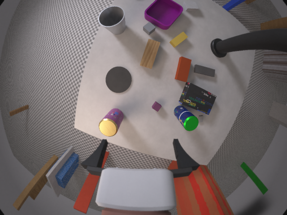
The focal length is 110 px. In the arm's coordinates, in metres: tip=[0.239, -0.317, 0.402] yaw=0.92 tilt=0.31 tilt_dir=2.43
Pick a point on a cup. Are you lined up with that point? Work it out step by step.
Cup: at (112, 18)
Spot straight below the gripper: (142, 97)
Offset right in the image ≈ -0.103 m
Offset up in the image ≈ 0.323 m
Image right, in the arm's axes = (cos(yaw), sin(yaw)) = (cos(0.92), sin(0.92)) = (0.606, 0.796)
Image up, in the arm's axes = (-sin(yaw), cos(yaw)) = (-0.796, 0.606)
Move = offset right × image right + offset up × image up = -0.103 × (0.606, 0.796) + 0.323 × (-0.796, 0.606) = (-0.320, 0.114) m
Goal = tip + move = (0.239, -0.317) + (-0.320, 0.114) = (-0.081, -0.203) m
Distance to move = √((-0.320)² + 0.114²) = 0.340 m
Lined up (within 0.02 m)? 0.340 ≥ 0.02, so no
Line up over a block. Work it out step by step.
Block: at (156, 106)
Spot straight below the gripper: (142, 97)
Offset right in the image ≈ 0.055 m
Offset up in the image ≈ -0.029 m
Image right, in the arm's axes = (cos(yaw), sin(yaw)) = (cos(0.92), sin(0.92)) = (0.606, 0.796)
Image up, in the arm's axes = (-sin(yaw), cos(yaw)) = (-0.796, 0.606)
Move = offset right × image right + offset up × image up = 0.055 × (0.606, 0.796) + (-0.029) × (-0.796, 0.606) = (0.056, 0.026) m
Goal = tip + move = (0.239, -0.317) + (0.056, 0.026) = (0.295, -0.291) m
Distance to move = √(0.056² + 0.026²) = 0.062 m
Lined up already (within 0.02 m)? 0.062 ≥ 0.02, so no
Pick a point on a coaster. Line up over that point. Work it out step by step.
Coaster: at (118, 79)
Spot straight below the gripper: (142, 97)
Offset right in the image ≈ -0.090 m
Offset up in the image ≈ 0.077 m
Image right, in the arm's axes = (cos(yaw), sin(yaw)) = (cos(0.92), sin(0.92)) = (0.606, 0.796)
Image up, in the arm's axes = (-sin(yaw), cos(yaw)) = (-0.796, 0.606)
Move = offset right × image right + offset up × image up = -0.090 × (0.606, 0.796) + 0.077 × (-0.796, 0.606) = (-0.116, -0.025) m
Goal = tip + move = (0.239, -0.317) + (-0.116, -0.025) = (0.123, -0.342) m
Distance to move = √((-0.116)² + (-0.025)²) = 0.119 m
Lined up already (within 0.02 m)? 0.119 ≥ 0.02, so no
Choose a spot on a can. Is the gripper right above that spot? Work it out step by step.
Can: at (111, 122)
Spot straight below the gripper: (142, 97)
Offset right in the image ≈ -0.096 m
Offset up in the image ≈ -0.051 m
Image right, in the arm's axes = (cos(yaw), sin(yaw)) = (cos(0.92), sin(0.92)) = (0.606, 0.796)
Image up, in the arm's axes = (-sin(yaw), cos(yaw)) = (-0.796, 0.606)
Move = offset right × image right + offset up × image up = -0.096 × (0.606, 0.796) + (-0.051) × (-0.796, 0.606) = (-0.018, -0.107) m
Goal = tip + move = (0.239, -0.317) + (-0.018, -0.107) = (0.221, -0.424) m
Distance to move = √((-0.018)² + (-0.107)²) = 0.109 m
Lined up (within 0.02 m)? 0.109 ≥ 0.02, so no
